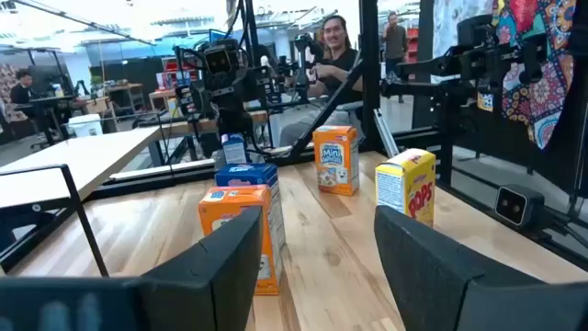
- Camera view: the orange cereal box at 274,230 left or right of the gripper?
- Looks like left.
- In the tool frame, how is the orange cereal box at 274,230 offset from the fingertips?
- Move 0.036 m left, 0.131 m down and 0.205 m forward.
